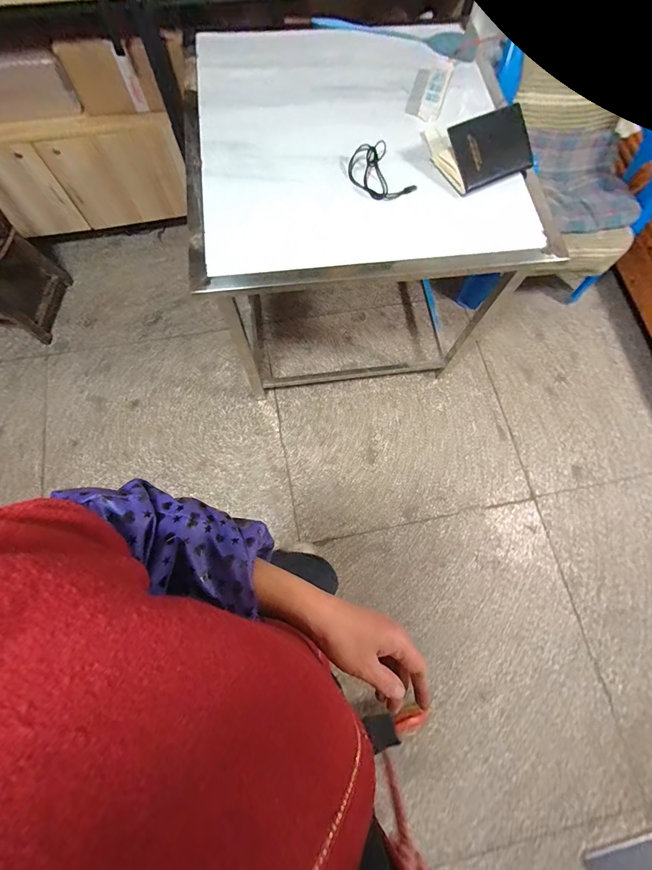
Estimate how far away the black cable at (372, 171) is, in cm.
83.1
